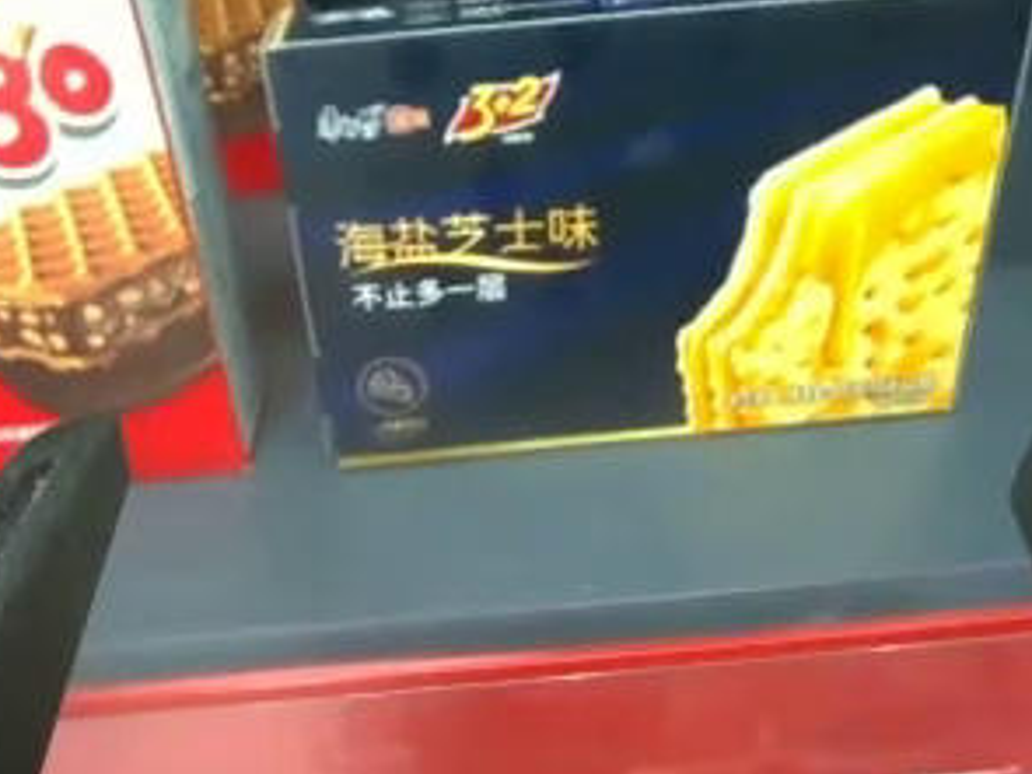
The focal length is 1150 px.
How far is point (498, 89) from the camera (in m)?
0.225
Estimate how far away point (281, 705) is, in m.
0.228
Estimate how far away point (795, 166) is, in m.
0.234
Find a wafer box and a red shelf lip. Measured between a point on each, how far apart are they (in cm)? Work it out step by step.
Wafer box: at (645, 180), depth ≈ 23.6 cm
Red shelf lip: at (865, 709), depth ≈ 23.1 cm
Gap in the image plane ≈ 11.6 cm
Depth gap = 23.6 − 23.1 = 0.5 cm
Total distance = √(gap in the image plane² + depth gap²) = √(11.6² + 0.5²) = 11.6 cm
